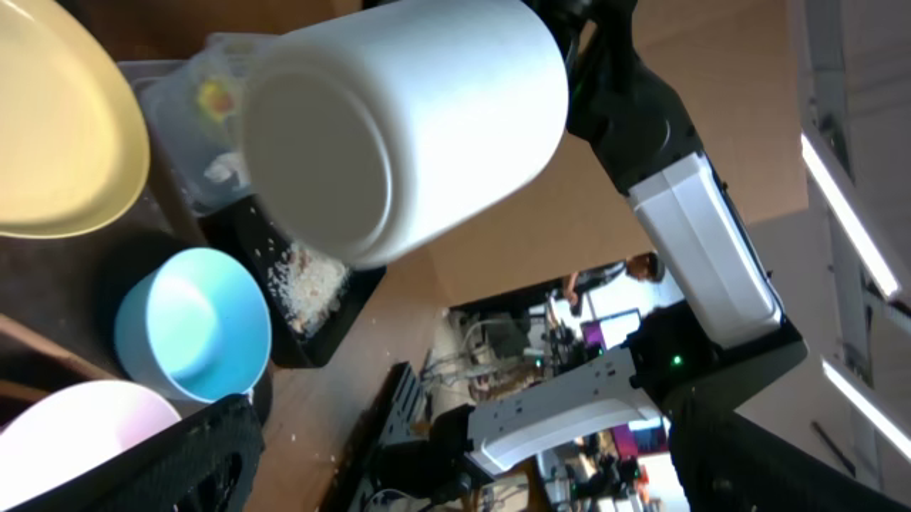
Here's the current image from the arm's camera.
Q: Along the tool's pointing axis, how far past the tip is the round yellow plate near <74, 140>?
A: 10 in
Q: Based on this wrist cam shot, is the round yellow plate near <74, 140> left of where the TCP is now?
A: Yes
